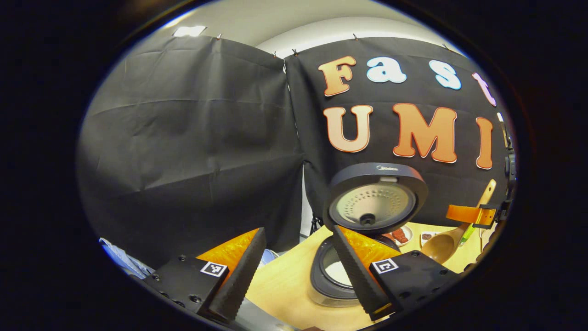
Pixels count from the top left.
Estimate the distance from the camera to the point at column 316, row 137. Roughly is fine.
About 1.08 meters
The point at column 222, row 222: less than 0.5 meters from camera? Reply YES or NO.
NO
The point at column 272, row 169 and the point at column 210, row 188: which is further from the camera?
The point at column 272, row 169
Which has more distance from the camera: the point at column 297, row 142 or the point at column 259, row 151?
The point at column 297, row 142
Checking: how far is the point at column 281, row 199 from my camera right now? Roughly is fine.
About 1.07 meters
